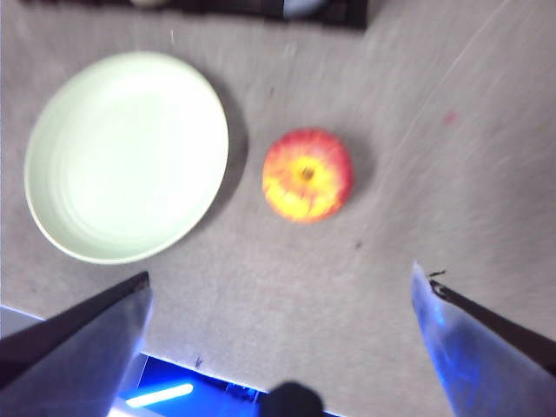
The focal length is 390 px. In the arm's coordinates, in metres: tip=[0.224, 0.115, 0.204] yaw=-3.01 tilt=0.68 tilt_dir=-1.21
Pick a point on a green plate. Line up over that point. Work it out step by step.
Green plate: at (128, 148)
Going straight down, the gripper lands at: (326, 307)
Error right in the image ≈ -0.190 m
Error up in the image ≈ 0.150 m
Image right, in the arm's axes = (cos(yaw), sin(yaw)) = (cos(-3.01), sin(-3.01)) = (-0.991, -0.131)
Image up, in the arm's axes = (-sin(yaw), cos(yaw)) = (0.131, -0.991)
Move = error right * image right + error up * image up = -0.190 * (-0.991, -0.131) + 0.150 * (0.131, -0.991) = (0.208, -0.124) m
Target = tip + move = (0.224, 0.115) + (0.208, -0.124) = (0.432, -0.009) m
Distance to move = sqrt(0.208^2 + (-0.124)^2) = 0.242 m
Already lined up (within 0.02 m)? 0.242 >= 0.02, so no
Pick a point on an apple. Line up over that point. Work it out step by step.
Apple: at (307, 169)
Going straight down, the gripper lands at: (326, 307)
Error right in the image ≈ -0.007 m
Error up in the image ≈ 0.093 m
Image right, in the arm's axes = (cos(yaw), sin(yaw)) = (cos(-3.01), sin(-3.01)) = (-0.991, -0.131)
Image up, in the arm's axes = (-sin(yaw), cos(yaw)) = (0.131, -0.991)
Move = error right * image right + error up * image up = -0.007 * (-0.991, -0.131) + 0.093 * (0.131, -0.991) = (0.019, -0.091) m
Target = tip + move = (0.224, 0.115) + (0.019, -0.091) = (0.243, 0.024) m
Distance to move = sqrt(0.019^2 + (-0.091)^2) = 0.093 m
Already lined up (within 0.02 m)? 0.093 >= 0.02, so no
